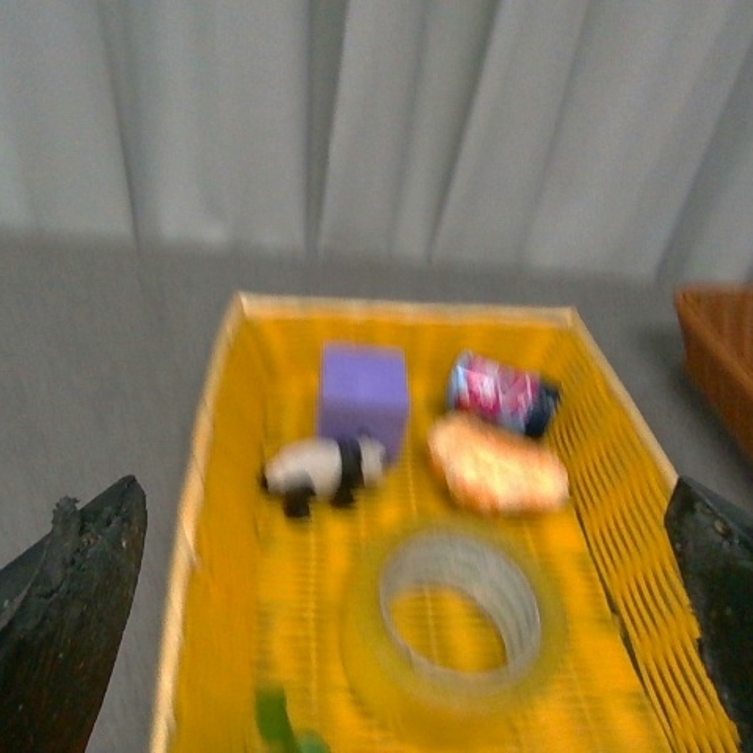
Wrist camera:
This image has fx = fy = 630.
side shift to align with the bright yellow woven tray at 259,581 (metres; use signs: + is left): 0.059
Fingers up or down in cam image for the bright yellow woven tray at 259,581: down
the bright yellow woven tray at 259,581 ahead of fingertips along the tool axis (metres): 0.185
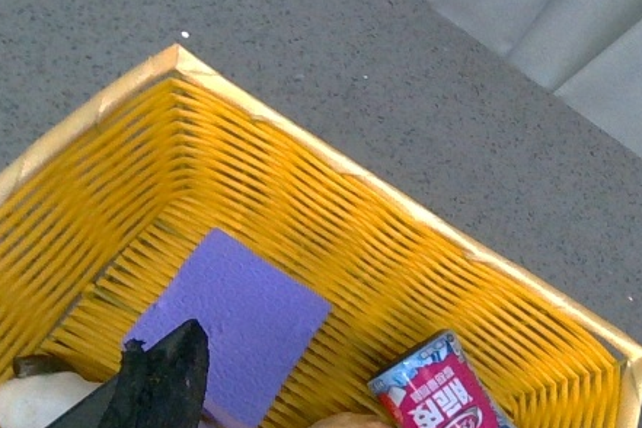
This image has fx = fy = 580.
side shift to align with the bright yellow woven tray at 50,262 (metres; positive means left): 0.155
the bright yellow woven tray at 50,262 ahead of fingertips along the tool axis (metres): 0.128
